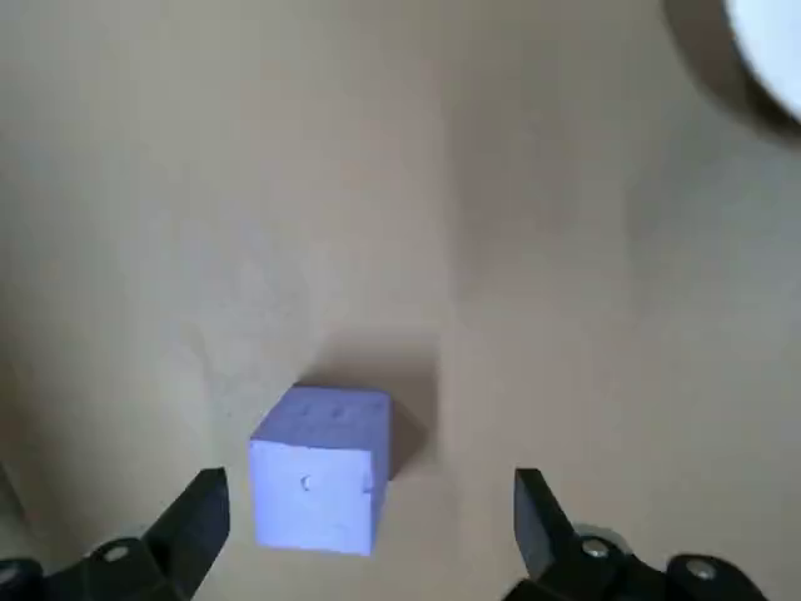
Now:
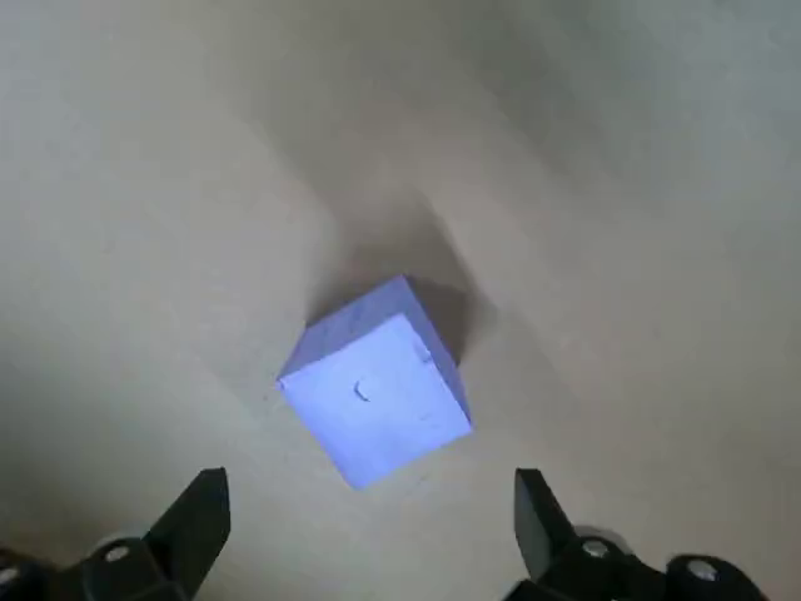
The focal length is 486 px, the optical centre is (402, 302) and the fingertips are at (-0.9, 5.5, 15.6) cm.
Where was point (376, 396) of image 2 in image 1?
[315, 492]
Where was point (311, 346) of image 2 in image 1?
[288, 419]
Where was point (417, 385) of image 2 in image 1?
[348, 504]
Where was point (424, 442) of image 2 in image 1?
[332, 543]
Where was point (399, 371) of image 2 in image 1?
[342, 486]
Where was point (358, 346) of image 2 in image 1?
[322, 452]
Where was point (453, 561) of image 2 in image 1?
out of view
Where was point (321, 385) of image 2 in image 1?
[279, 463]
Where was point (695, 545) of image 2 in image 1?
out of view
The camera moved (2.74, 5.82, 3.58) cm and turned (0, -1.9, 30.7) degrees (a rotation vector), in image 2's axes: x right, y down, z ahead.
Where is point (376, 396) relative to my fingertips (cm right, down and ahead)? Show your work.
Match in image 1: (315, 492)
Lens distortion: small
Without the rotation = (315, 492) rotated by (0, 1.9, -30.7) degrees = (440, 505)
Disparity in y = 505 - 396 = 109 px
Pixels from centre = 505 - 302 = 203 px
Depth = (focal length · move down - pixels from centre · move ahead) / disparity = (486 · 5.82 - 203 · 3.58) / 109 = (2828.52 - 726.74) / 109 = 2101.78 / 109 = 19.3 cm
Right of the camera = (x - centre x) · depth / focal length = (376 - 402) · 19.3 / 486 = -1.0 cm
Down from the camera = (y - centre y) · depth / focal length = (396 - 302) · 19.3 / 486 = 3.7 cm
From the fingertips = (right, down, depth) - fingertips = (-1.0, 3.7, 19.3) - (-0.9, 5.5, 15.6) = (-0.1, -1.8, 3.7) cm
Between the fingers? no
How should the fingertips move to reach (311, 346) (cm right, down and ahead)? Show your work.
Match in image 1: (288, 419)
Lens distortion: small
Without the rotation = (288, 419) rotated by (0, 1.9, -30.7) degrees = (379, 456)
Disparity in y = 456 - 346 = 110 px
Pixels from centre = 456 - 302 = 154 px
Depth = (focal length · move down - pixels from centre · move ahead) / disparity = (486 · 5.82 - 154 · 3.58) / 110 = (2828.52 - 551.32) / 110 = 2277.2 / 110 = 20.7 cm
Right of the camera = (x - centre x) · depth / focal length = (311 - 402) · 20.7 / 486 = -3.9 cm
Down from the camera = (y - centre y) · depth / focal length = (346 - 302) · 20.7 / 486 = 1.9 cm
From the fingertips = (right, down, depth) - fingertips = (-3.9, 1.9, 20.7) - (-0.9, 5.5, 15.6) = (-3.0, -3.6, 5.1) cm
Between the fingers? no
